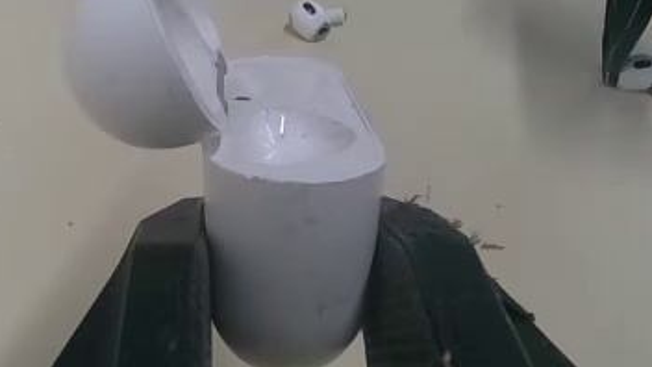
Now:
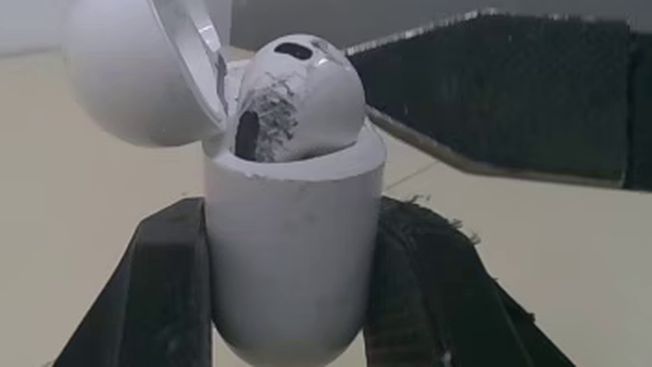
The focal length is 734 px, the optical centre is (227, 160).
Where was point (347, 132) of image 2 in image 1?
moved
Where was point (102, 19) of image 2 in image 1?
moved
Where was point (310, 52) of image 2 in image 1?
moved
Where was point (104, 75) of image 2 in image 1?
moved
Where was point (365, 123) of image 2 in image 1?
moved
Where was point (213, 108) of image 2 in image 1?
moved
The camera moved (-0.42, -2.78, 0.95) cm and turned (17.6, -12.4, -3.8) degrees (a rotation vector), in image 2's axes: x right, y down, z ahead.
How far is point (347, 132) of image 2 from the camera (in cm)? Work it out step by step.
Match in image 1: it moved, so can't triangulate
Depth: about 7.8 cm
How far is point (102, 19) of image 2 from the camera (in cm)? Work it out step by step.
Match in image 1: it moved, so can't triangulate
Depth: about 7.4 cm
